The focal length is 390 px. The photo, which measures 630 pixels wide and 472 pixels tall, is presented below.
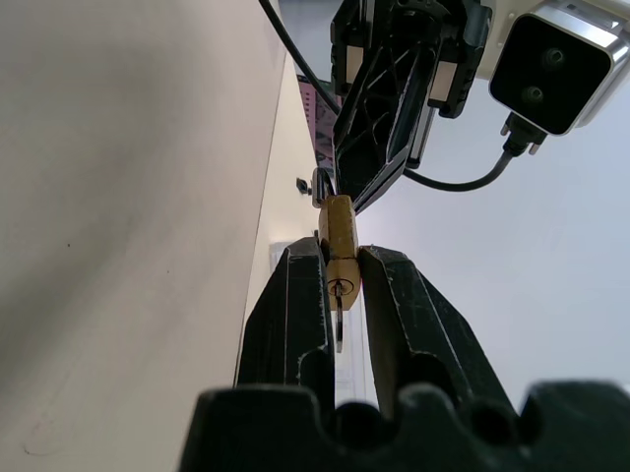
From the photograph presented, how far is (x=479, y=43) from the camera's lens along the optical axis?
141mm

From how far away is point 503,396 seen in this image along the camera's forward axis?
63mm

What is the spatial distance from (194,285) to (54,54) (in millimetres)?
156

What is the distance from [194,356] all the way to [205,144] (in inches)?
5.98

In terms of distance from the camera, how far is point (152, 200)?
21.5 centimetres

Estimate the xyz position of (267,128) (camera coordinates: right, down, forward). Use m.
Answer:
(-0.052, -0.129, 0.466)

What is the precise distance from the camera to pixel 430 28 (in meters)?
0.141

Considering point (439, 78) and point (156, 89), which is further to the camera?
point (156, 89)

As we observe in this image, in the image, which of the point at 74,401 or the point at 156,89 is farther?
the point at 156,89

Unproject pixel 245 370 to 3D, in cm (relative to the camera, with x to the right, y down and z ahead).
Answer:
(-1.1, 2.3, 6.5)

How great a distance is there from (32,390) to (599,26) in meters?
0.245

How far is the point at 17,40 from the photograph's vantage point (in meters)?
0.133

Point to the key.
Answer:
[339,313]

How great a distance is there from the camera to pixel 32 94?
0.456 ft

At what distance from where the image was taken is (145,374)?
203 mm

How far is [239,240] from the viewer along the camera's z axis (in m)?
0.358

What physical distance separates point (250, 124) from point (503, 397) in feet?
1.240

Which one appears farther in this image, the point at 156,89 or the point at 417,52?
the point at 156,89
